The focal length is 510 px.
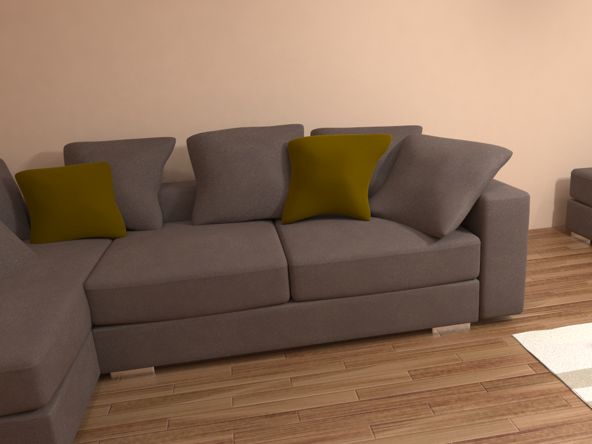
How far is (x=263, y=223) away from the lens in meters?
3.19

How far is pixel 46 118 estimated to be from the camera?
3.57m

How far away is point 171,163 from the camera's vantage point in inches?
149

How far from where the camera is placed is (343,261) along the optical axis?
259cm

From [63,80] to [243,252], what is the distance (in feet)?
6.35

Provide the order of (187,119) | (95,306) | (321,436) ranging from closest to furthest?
(321,436) < (95,306) < (187,119)

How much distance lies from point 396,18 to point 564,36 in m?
1.34

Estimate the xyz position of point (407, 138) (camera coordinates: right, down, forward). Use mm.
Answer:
(692, -520, 3190)

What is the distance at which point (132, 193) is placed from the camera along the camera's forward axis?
320 centimetres

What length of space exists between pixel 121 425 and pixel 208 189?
4.81 feet

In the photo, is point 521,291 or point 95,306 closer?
point 95,306

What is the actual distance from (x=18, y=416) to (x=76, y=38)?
2.54 m

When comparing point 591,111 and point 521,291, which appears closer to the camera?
point 521,291

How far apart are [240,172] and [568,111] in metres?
2.74

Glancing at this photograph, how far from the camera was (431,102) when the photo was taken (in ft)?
12.8

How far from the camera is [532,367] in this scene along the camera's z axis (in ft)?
8.08

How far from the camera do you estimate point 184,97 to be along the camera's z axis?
366cm

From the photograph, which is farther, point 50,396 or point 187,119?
point 187,119

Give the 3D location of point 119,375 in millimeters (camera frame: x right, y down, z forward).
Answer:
(-907, 791, 2641)

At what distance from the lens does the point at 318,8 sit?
3.62 meters

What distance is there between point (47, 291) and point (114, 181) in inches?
40.7

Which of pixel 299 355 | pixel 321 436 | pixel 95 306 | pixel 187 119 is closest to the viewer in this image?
pixel 321 436

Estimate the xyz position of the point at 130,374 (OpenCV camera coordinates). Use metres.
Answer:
(-0.85, 0.79, 2.65)
